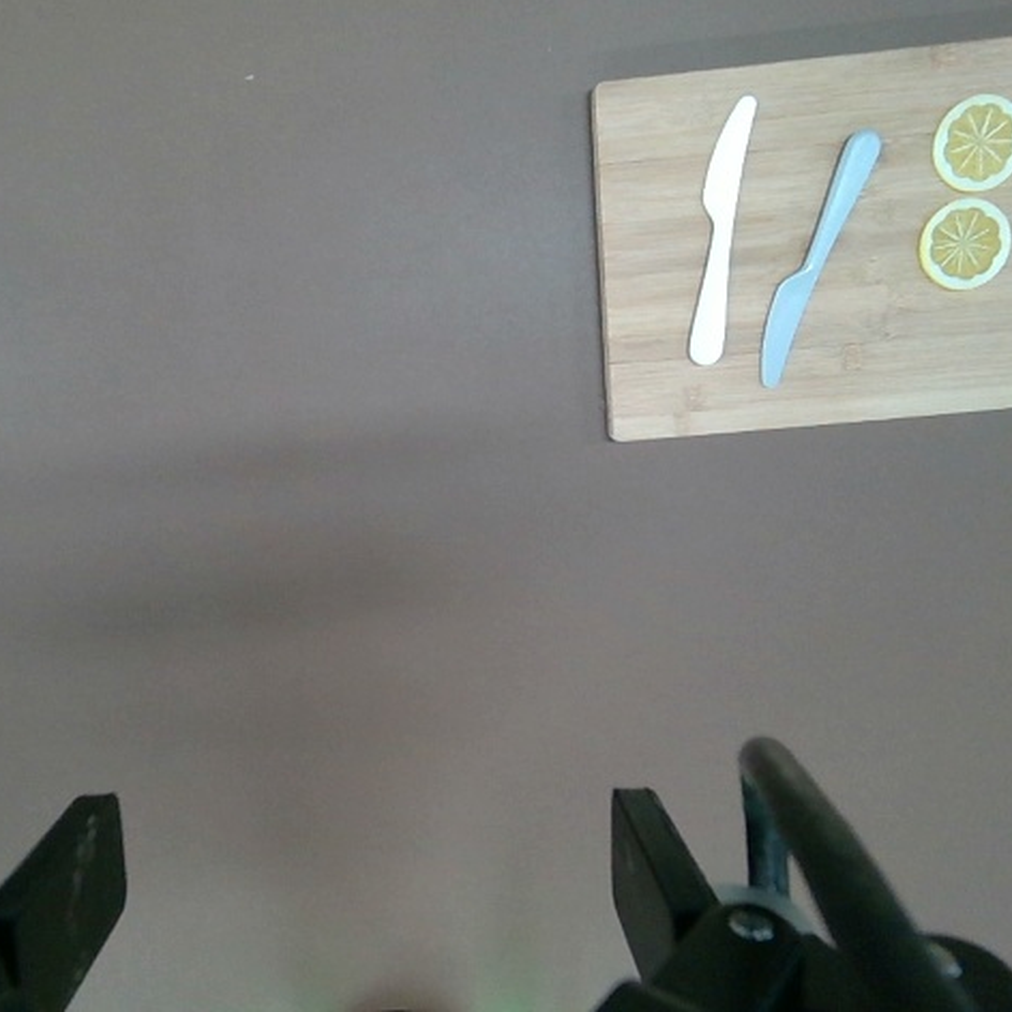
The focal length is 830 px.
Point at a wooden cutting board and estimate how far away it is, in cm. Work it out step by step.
Position in the image: (890, 346)
Endpoints: (840, 56), (871, 419)
Apparent span = √((871 − 840)² + (419 − 56)²) = 364 px
Real span ≈ 23.9 cm
Depth = focal length × real span ÷ apparent span = 830 × 23.9 ÷ 364 = 54.5 cm
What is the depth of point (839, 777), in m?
0.640
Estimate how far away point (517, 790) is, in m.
0.653
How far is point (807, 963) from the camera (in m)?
0.100
